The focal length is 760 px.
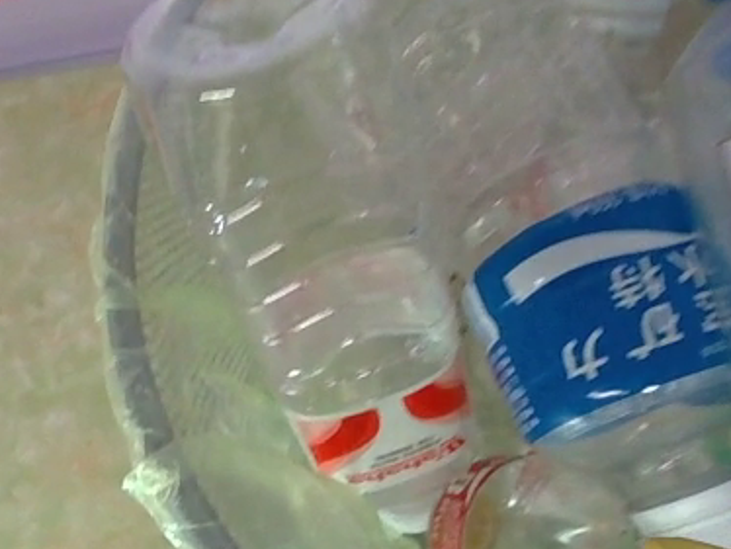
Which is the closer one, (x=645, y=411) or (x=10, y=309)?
(x=645, y=411)

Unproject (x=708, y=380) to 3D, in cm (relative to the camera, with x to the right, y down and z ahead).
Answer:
(7.3, 2.3, 16.4)

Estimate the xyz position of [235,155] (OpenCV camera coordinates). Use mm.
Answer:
(-31, -28, 180)

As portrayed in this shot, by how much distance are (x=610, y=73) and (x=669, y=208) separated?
0.185ft

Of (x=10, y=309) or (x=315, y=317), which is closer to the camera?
(x=315, y=317)

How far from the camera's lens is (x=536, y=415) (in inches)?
7.18

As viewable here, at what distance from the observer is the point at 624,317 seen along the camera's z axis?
0.169 m

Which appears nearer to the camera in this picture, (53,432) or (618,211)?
(618,211)

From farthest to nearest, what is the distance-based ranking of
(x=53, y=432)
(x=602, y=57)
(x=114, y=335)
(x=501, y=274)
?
(x=53, y=432) > (x=602, y=57) > (x=501, y=274) > (x=114, y=335)

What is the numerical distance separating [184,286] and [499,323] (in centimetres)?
7.8

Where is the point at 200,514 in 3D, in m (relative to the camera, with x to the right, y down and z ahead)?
(-0.034, 0.050, 0.157)

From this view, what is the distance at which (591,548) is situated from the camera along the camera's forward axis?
191mm

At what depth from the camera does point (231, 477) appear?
0.550 feet

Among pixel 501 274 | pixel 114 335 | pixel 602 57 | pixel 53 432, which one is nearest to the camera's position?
pixel 114 335

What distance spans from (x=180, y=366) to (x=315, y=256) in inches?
1.69

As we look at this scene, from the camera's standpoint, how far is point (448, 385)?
208 millimetres

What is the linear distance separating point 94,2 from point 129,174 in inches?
15.70

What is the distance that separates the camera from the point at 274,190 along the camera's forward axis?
185 millimetres

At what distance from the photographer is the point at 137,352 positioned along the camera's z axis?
169mm

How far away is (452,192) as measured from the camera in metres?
0.211

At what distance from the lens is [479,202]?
0.207 m

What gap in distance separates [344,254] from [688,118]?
0.086m
